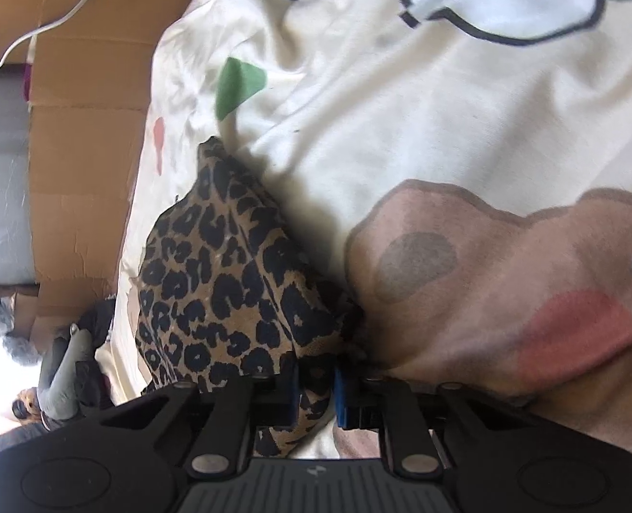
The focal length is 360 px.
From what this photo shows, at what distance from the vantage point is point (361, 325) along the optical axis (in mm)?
126

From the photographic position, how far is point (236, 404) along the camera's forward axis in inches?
3.04

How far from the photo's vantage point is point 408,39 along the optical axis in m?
0.112

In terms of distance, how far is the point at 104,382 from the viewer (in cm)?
65.1

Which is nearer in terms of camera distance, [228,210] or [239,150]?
[228,210]

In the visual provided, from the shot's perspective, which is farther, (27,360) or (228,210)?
(27,360)

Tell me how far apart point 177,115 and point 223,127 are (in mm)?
149

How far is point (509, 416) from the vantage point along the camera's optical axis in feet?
0.225

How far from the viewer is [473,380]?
0.099m

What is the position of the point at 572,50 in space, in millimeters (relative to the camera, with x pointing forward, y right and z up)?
(73, 76, 64)

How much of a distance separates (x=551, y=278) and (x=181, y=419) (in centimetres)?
10.1

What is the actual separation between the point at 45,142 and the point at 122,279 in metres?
0.282

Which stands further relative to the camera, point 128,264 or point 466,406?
point 128,264

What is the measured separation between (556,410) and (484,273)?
49mm

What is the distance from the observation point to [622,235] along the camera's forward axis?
0.067 metres

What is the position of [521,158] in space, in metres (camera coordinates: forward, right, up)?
(0.093, 0.062, 0.031)

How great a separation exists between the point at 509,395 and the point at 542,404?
1.1 cm

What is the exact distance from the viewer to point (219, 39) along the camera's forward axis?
0.877 feet

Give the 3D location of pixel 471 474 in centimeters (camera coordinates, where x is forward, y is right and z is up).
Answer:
(5.0, 2.7, -3.8)

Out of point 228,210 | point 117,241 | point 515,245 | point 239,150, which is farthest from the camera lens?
point 117,241

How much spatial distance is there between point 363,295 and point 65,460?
0.358 feet

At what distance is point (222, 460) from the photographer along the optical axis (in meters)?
0.056

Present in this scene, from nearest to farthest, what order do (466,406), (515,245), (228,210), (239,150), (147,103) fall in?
(466,406) < (515,245) < (228,210) < (239,150) < (147,103)
